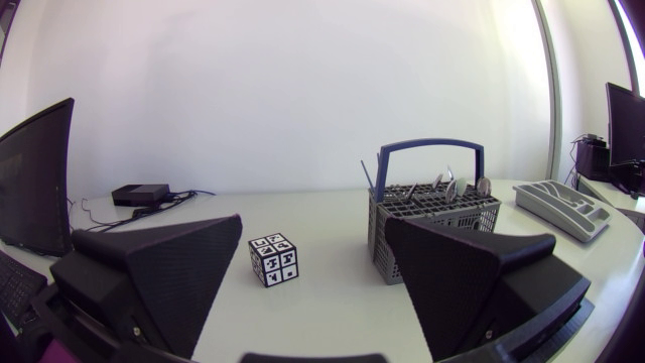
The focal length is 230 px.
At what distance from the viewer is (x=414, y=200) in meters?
0.34

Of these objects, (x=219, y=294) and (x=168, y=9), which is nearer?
(x=219, y=294)

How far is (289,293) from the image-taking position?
0.30m

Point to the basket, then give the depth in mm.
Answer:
(411, 209), 318 mm

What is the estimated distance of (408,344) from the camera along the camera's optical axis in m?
0.19

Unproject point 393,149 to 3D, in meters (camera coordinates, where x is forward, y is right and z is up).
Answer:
(0.334, 0.123, 0.023)

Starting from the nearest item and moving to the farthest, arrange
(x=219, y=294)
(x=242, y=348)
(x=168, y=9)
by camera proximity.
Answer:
(x=242, y=348) < (x=219, y=294) < (x=168, y=9)

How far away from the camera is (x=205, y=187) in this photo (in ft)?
2.64

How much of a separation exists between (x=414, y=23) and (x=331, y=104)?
1.590 ft

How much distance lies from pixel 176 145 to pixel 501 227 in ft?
3.54

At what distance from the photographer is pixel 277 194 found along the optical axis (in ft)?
2.60

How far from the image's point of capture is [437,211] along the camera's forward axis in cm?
29.3

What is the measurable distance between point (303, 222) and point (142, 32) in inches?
40.15

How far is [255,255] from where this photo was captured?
1.076 ft

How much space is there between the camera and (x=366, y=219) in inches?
22.03

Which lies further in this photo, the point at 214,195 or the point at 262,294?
the point at 214,195

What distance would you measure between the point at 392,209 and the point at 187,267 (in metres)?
0.30

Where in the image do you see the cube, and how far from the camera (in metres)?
[273,261], 0.319 metres

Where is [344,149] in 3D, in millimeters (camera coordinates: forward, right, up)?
(799, 110, 52)
